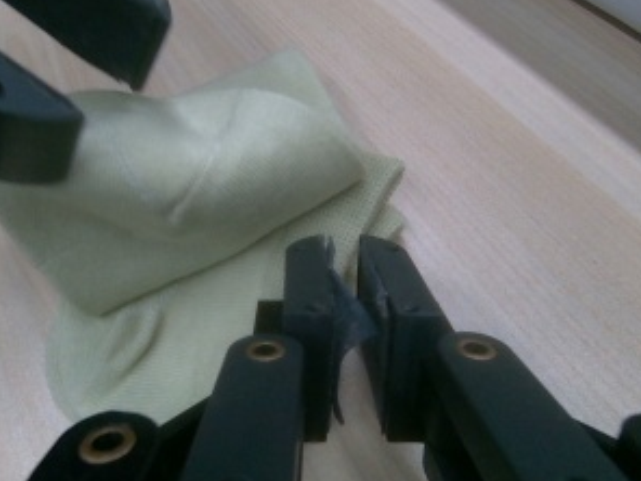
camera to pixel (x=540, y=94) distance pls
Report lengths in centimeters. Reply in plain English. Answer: Pixel (x=540, y=94) has a depth from the camera of 14.7 centimeters.
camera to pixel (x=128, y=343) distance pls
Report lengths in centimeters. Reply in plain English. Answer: Pixel (x=128, y=343) has a depth from the camera of 10.7 centimeters.
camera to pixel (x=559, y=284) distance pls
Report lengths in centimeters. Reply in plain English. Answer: Pixel (x=559, y=284) has a depth from the camera of 11.9 centimeters.
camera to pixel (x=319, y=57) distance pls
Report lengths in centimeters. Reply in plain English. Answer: Pixel (x=319, y=57) has a depth from the camera of 16.5 centimeters.
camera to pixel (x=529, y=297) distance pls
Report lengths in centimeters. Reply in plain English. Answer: Pixel (x=529, y=297) has a depth from the camera of 11.9 centimeters.
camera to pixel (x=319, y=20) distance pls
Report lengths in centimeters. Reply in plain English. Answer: Pixel (x=319, y=20) has a depth from the camera of 17.4 centimeters.
